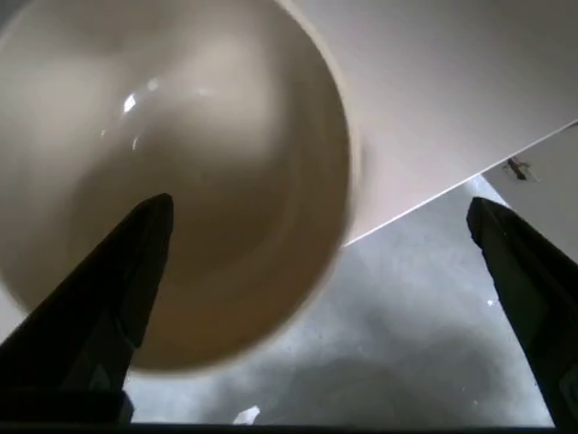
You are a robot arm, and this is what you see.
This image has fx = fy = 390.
Q1. Tell me the distance from the viewpoint to the surface at (414, 130). (Unit: mm) Don't use digits.
A1. one hundred eighty-nine millimetres

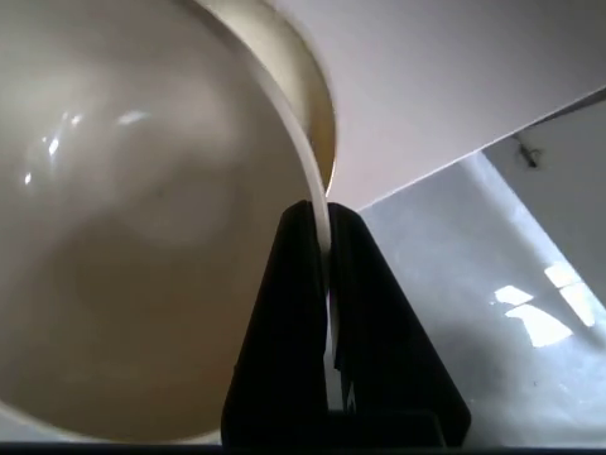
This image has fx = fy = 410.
Q2. Tell me the distance from the viewpoint to the surface at (80, 132). (Unit: mm) Don't use digits.
A2. one hundred eighty-four millimetres

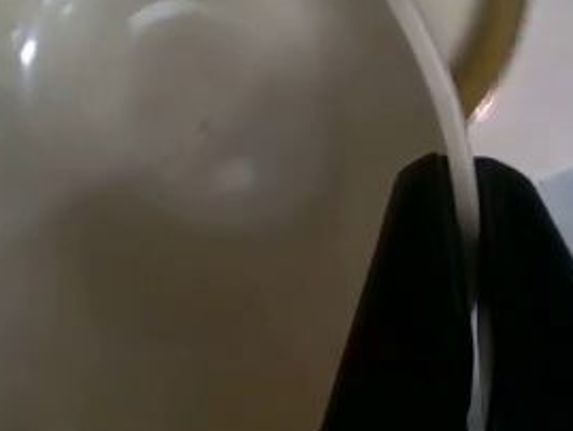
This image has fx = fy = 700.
Q3. Tell me the distance from the viewpoint to the surface at (35, 3). (Unit: mm) Don't use digits.
A3. two hundred millimetres

